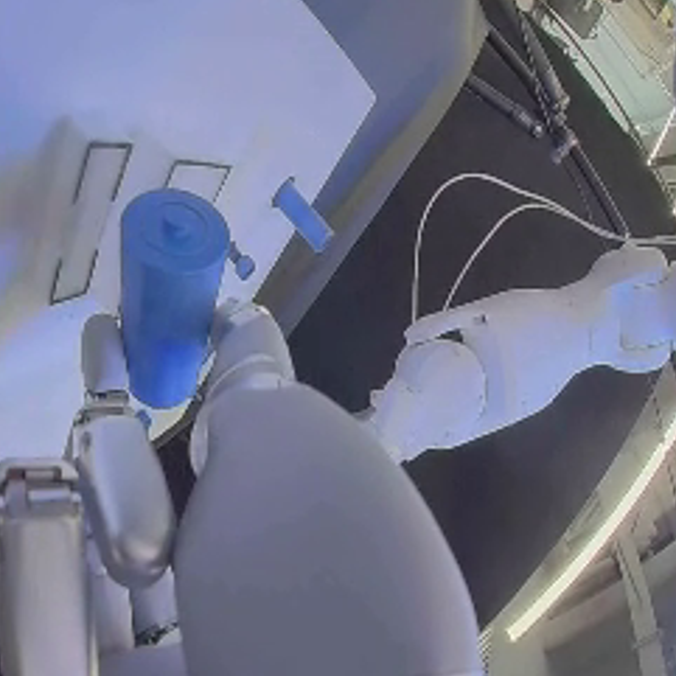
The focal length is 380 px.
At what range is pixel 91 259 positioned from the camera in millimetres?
128

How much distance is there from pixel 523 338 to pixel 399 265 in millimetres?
415

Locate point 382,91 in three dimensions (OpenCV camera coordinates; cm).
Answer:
(5.1, -17.7, 33.3)

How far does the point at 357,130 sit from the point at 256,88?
0.186m

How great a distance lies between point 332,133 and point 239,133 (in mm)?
123

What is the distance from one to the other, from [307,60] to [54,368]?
190mm

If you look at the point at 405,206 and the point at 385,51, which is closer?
the point at 385,51

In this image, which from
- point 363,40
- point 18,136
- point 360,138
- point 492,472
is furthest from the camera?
point 492,472

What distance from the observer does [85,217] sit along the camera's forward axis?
0.115m

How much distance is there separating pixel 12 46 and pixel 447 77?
57.2 cm

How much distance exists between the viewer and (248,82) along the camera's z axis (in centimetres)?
16.3

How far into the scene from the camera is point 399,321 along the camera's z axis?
2.693 ft

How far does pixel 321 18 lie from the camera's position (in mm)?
181

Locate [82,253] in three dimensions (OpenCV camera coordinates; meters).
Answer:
(-0.095, -0.030, 0.123)

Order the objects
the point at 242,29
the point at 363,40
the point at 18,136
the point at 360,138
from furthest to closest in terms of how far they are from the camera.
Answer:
the point at 360,138
the point at 363,40
the point at 242,29
the point at 18,136

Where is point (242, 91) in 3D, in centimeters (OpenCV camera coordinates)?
(-3.7, -9.4, 16.3)

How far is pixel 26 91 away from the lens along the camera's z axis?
0.072 m

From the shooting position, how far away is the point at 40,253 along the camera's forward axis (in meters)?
0.107

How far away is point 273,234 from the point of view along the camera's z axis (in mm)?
315

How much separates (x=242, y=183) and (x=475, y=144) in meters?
0.634

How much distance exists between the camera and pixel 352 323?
843 millimetres

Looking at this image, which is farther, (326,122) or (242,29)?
(326,122)

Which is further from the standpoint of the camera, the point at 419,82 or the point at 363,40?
the point at 419,82
